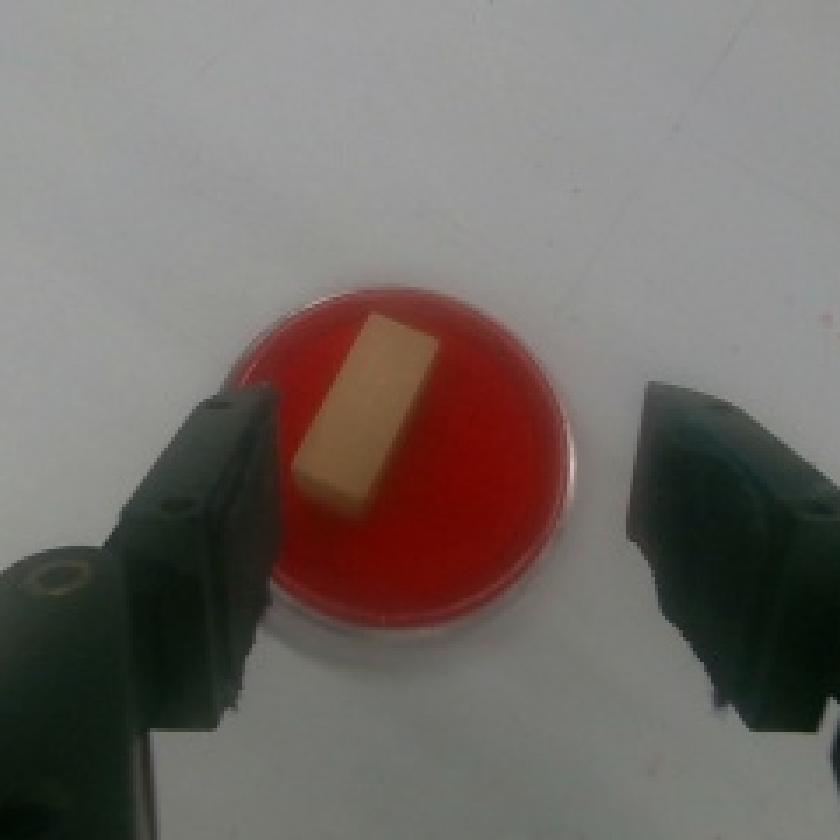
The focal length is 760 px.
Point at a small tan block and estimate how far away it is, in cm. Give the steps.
Location: (362, 414)
Opposite edges: (322, 501), (404, 323)
Size in pixels = √((404 - 322)² + (501 - 323)²) = 196 px
Actual size ≈ 3.8 cm
Distance = focal length × actual size / size in pixels = 760 × 3.8 / 196 = 14.7 cm
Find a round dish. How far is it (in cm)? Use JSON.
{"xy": [481, 509], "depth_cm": 16.1}
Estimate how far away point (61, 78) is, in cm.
20.6
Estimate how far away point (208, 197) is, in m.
0.197
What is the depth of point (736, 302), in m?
0.199
